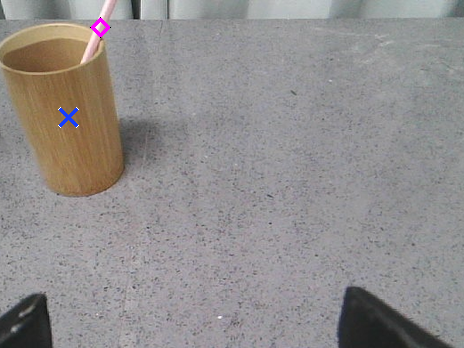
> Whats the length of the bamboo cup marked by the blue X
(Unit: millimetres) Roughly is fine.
145 millimetres
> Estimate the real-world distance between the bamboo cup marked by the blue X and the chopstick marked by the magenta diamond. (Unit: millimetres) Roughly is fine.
72 millimetres
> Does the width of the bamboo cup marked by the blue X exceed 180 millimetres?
no
